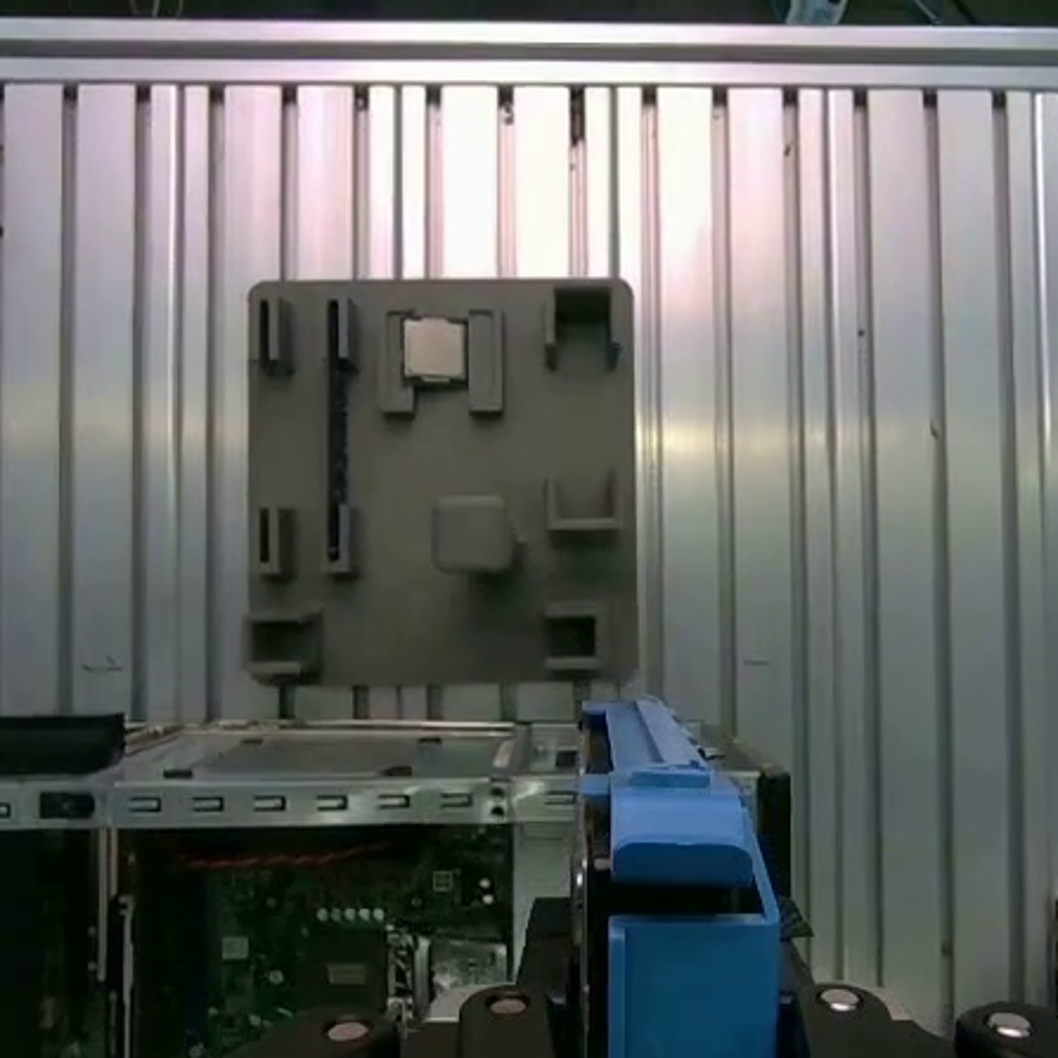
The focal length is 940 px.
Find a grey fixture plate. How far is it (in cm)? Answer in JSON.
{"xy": [436, 533], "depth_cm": 36.9}
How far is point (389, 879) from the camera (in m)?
0.49
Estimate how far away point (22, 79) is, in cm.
51.2
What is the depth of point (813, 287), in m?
0.53
